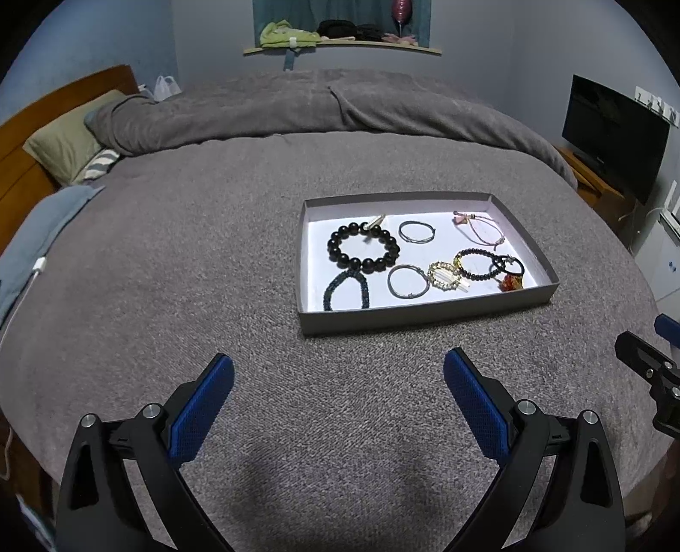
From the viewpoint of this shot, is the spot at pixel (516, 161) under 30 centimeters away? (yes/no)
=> No
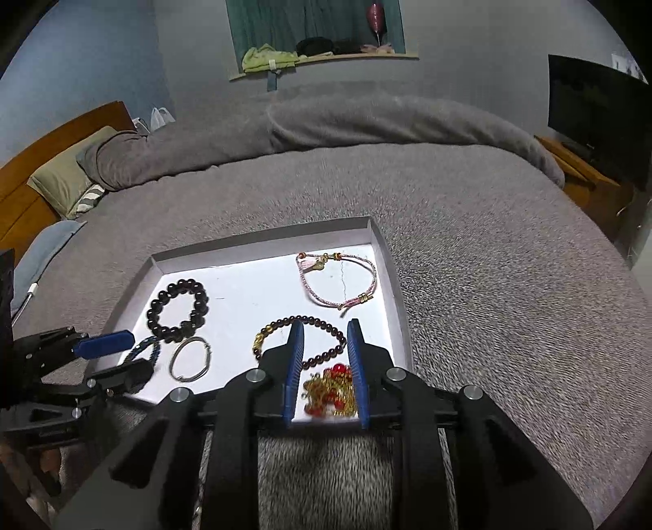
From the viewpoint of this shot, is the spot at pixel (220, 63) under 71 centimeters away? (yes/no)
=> No
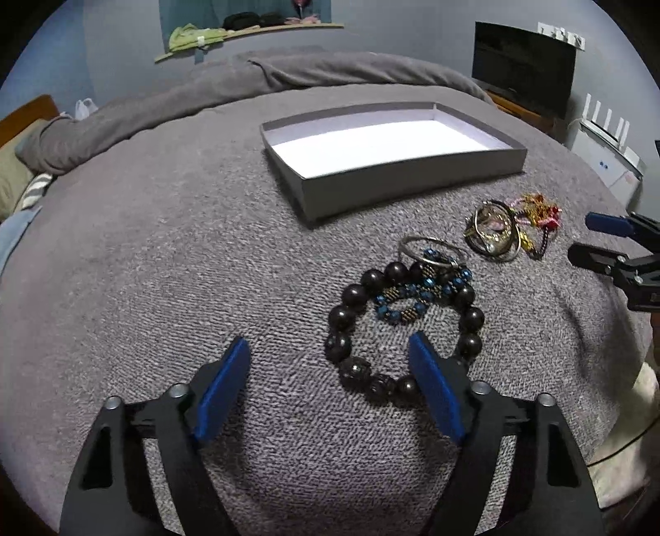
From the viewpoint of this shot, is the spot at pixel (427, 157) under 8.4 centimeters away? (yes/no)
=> No
